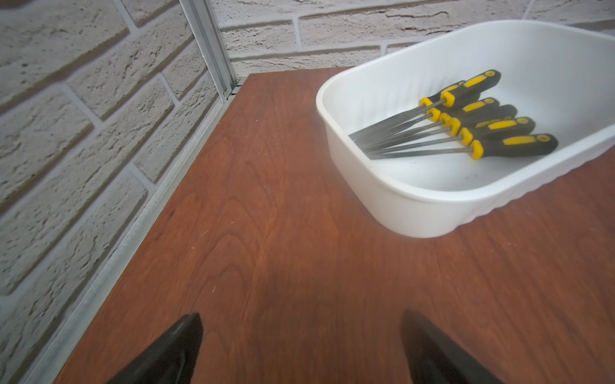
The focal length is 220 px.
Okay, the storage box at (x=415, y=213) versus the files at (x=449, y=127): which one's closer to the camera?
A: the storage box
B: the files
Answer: A: the storage box
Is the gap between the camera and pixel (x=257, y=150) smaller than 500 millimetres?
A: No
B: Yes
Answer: B: Yes
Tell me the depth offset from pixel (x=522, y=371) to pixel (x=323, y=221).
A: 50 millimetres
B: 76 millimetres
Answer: B: 76 millimetres
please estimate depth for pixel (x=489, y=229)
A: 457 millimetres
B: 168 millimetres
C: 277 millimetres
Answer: B: 168 millimetres
